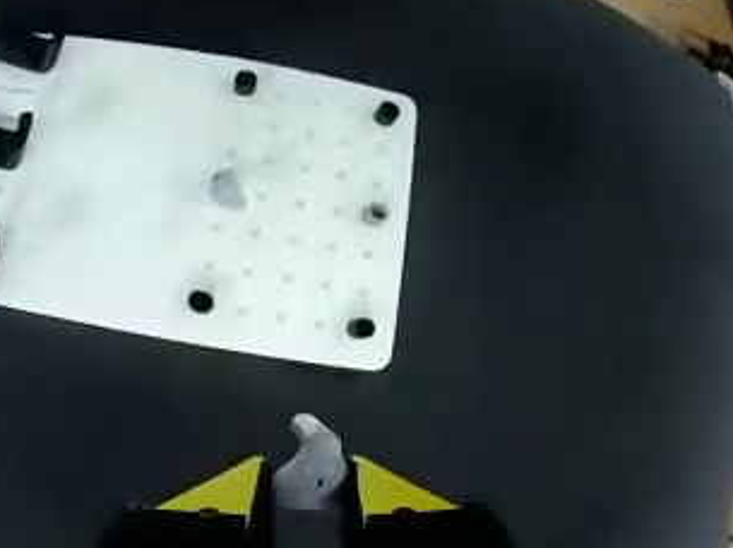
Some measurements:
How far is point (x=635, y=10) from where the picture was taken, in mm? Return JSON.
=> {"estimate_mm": 1513}
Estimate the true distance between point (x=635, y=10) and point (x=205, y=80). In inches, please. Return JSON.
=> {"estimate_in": 74.0}
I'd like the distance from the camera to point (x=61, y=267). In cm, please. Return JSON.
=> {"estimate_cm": 22.1}
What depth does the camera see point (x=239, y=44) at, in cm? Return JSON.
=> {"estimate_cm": 27.4}
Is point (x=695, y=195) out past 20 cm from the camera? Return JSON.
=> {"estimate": true}
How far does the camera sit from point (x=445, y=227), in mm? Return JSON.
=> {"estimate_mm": 292}
